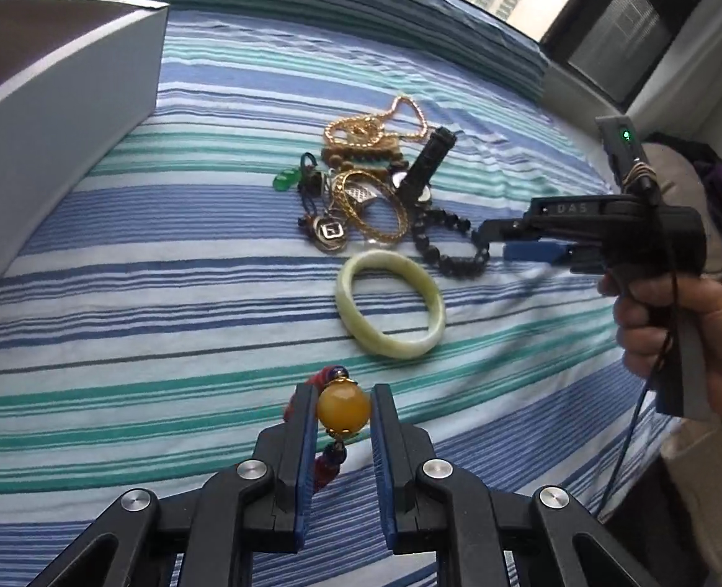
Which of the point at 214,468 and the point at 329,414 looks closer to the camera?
the point at 329,414

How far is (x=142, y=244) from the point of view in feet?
0.651

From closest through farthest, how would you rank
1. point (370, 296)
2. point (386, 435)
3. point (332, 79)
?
1. point (386, 435)
2. point (370, 296)
3. point (332, 79)

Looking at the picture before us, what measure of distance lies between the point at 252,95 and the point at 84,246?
8.97 inches

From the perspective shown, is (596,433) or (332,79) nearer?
(596,433)

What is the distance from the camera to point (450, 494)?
68 millimetres

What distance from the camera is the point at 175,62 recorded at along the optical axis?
31.9 cm

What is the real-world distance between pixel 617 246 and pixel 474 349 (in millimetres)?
123

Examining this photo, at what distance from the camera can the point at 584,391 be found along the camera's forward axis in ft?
0.954

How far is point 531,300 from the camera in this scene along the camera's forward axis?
32.1 cm

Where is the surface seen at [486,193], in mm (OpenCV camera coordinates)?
(139, -110, 397)

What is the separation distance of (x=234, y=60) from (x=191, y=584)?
46.0 cm

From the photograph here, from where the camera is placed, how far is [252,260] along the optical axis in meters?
0.225

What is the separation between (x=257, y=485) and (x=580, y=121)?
1.243m

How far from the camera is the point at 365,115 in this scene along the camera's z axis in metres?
0.384

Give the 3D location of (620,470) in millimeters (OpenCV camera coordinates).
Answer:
(235, 156, 258)

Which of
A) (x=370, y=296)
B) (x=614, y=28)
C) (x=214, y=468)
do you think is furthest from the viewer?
(x=614, y=28)

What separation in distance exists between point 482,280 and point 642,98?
115.4 centimetres

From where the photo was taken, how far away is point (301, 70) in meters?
0.398

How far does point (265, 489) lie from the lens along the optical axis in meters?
0.070

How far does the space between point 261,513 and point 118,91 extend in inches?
10.55

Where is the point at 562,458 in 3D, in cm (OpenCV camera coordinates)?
(15.3, 12.3, 24.0)

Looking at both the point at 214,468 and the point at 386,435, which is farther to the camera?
the point at 214,468
